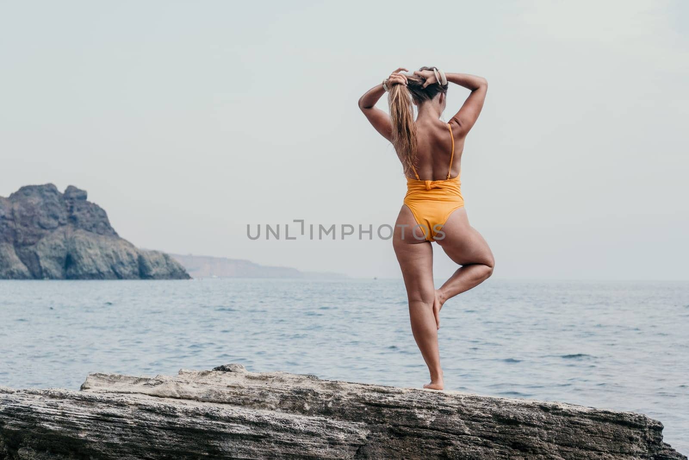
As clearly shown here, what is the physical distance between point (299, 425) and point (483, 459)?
1.38 metres

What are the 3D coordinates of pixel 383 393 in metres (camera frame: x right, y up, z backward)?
(0.30, -1.27, -4.89)

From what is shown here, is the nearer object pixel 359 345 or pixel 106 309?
pixel 359 345

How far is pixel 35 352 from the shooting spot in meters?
16.6

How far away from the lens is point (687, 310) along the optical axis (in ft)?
126

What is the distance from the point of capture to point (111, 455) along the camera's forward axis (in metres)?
4.90

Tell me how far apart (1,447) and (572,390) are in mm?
9836

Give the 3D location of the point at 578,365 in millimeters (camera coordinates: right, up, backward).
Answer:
(5479, -3176, -14719)

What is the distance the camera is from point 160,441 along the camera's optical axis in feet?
15.7

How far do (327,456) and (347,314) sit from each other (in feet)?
84.2

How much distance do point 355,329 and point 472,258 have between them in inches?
704

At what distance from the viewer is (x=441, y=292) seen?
524 centimetres

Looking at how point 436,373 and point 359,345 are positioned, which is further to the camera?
point 359,345

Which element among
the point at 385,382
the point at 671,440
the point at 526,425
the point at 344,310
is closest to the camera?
the point at 526,425

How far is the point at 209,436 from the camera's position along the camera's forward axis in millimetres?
4738

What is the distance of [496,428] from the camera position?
4.64 metres

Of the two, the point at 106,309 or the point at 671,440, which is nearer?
the point at 671,440

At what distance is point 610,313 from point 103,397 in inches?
1339

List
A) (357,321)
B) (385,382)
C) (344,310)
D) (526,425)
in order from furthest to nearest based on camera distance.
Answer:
1. (344,310)
2. (357,321)
3. (385,382)
4. (526,425)

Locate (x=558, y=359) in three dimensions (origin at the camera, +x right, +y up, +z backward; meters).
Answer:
(5.36, -3.24, -15.73)

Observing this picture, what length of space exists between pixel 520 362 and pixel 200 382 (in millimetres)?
11241

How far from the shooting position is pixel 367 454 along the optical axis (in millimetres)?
4750

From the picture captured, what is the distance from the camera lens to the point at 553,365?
1475cm
